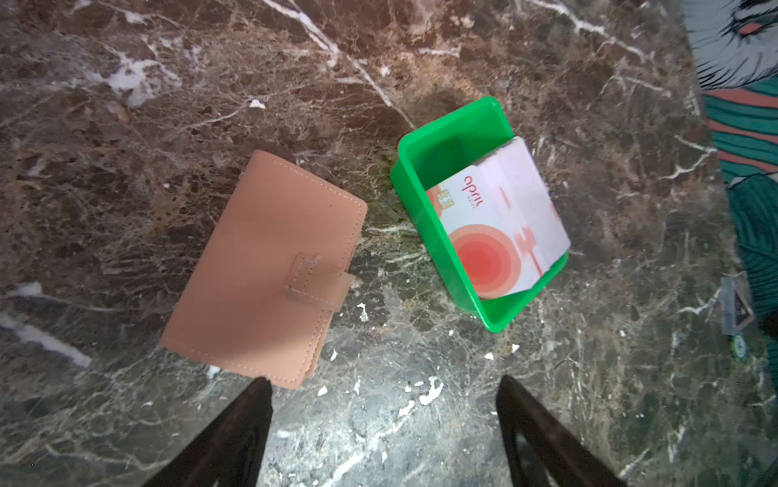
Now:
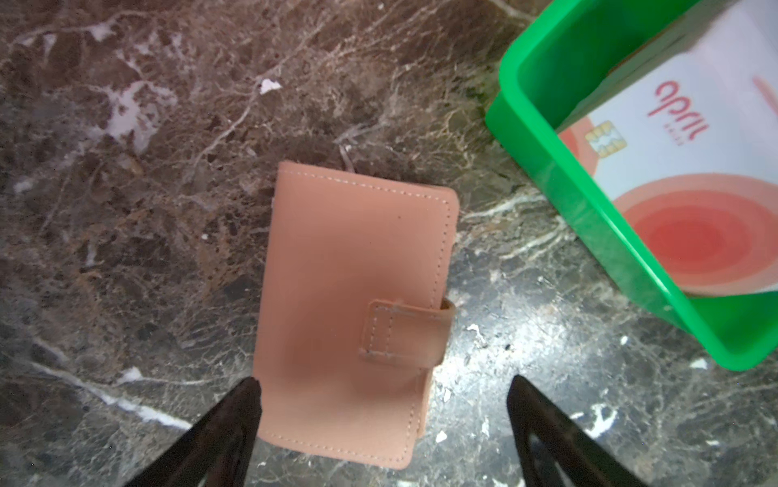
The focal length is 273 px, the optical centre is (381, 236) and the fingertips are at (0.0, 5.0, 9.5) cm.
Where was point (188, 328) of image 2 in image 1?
[118, 256]
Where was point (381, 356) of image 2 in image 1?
[298, 294]
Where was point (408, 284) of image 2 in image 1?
[327, 249]
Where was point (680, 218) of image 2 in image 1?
[474, 248]
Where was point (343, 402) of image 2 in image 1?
[257, 326]
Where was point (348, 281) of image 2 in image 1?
[287, 236]
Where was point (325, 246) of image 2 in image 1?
[276, 210]
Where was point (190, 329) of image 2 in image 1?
[120, 258]
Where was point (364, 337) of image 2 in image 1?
[289, 277]
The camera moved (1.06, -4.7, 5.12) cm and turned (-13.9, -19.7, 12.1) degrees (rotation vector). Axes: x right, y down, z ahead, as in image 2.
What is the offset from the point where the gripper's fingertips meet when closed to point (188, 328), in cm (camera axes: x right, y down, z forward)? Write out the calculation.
Same point in image 1: (118, 256)
Lens distortion: small
With the camera's turn undone = (118, 256) rotated by (13.9, 19.7, -12.1) degrees = (260, 227)
Parallax in y = 227 - 328 = -101 px
Pixels from centre = 227 - 236 = -9 px
Depth = (focal length * move down - pixels from centre * move ahead) / parallax = (273 * (-4.7) - (-9) * 5.12) / (-101) = (-1283.1 - (-46.08)) / (-101) = -1237.02 / (-101) = 12.2 cm
Right of the camera: about -8.6 cm
Down from the camera: about 3.8 cm
Offset = (right, down, depth) - fingertips = (-8.6, 3.8, 12.2) - (0.0, 5.0, 9.5) = (-8.6, -1.2, 2.7) cm
Would closing now pinch that exact spot? no
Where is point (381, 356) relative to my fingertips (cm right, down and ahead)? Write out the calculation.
Same point in image 1: (298, 294)
Lens distortion: small
With the camera's turn undone = (298, 294) rotated by (13.9, 19.7, -12.1) degrees = (401, 231)
Parallax in y = 231 - 356 = -125 px
Pixels from centre = 231 - 236 = -5 px
Depth = (focal length * move down - pixels from centre * move ahead) / parallax = (273 * (-4.7) - (-5) * 5.12) / (-125) = (-1283.1 - (-25.6)) / (-125) = -1257.5 / (-125) = 10.1 cm
Right of the camera: about 0.0 cm
Down from the camera: about 4.1 cm
Offset = (right, down, depth) - fingertips = (0.0, 4.1, 10.1) - (0.0, 5.0, 9.5) = (0.0, -0.9, 0.6) cm
Would closing now pinch that exact spot? maybe
